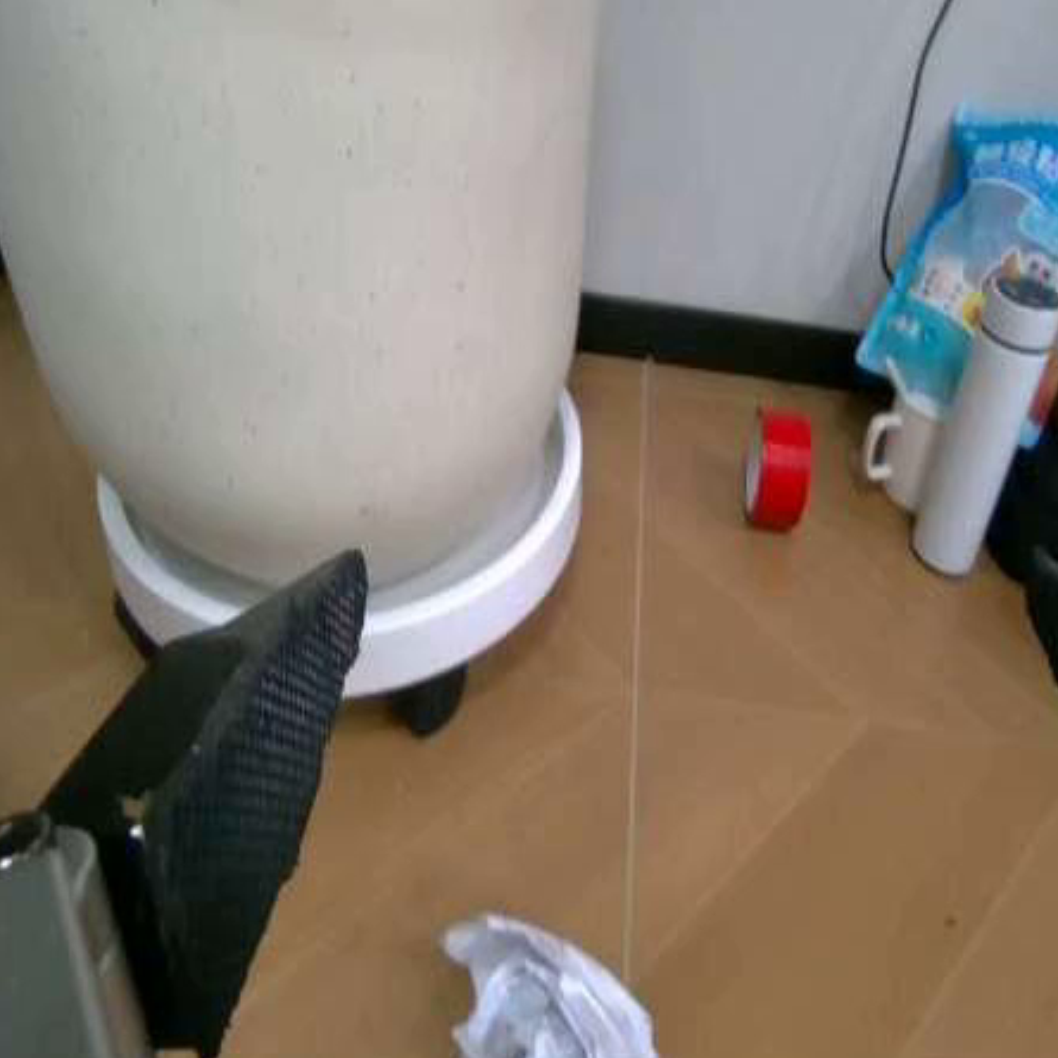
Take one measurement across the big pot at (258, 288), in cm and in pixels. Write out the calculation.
Physical size ≈ 34.4 cm
Endpoints: (13, 288), (578, 288)
Size in pixels = 578 − 13 = 565 px
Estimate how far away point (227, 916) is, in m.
0.081
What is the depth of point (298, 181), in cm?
37.8
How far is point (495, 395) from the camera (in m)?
0.498
